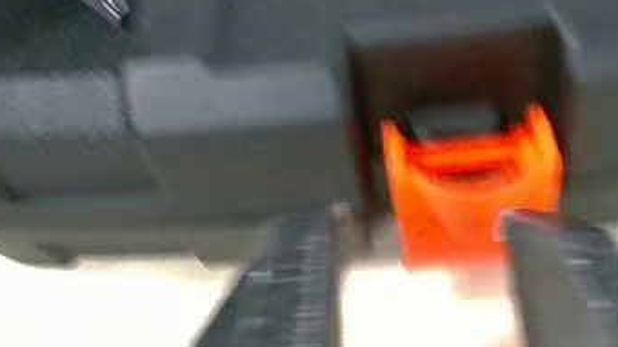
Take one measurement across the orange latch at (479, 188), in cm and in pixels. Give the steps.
Actual size ≈ 3.2 cm
Endpoints: (392, 199), (560, 179)
Size in the image = √((560 − 392)² + (199 − 179)²) = 169 px
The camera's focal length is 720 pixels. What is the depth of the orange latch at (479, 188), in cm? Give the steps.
Depth = focal length × actual size / size in the image = 720 × 3.2 / 169 = 13.6 cm
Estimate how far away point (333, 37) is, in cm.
12.4
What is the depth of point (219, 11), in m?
0.129
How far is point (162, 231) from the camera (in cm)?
14.3
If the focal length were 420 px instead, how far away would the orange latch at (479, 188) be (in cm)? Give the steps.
Depth = focal length × actual size / size in the image = 420 × 3.2 / 169 = 8.0 cm
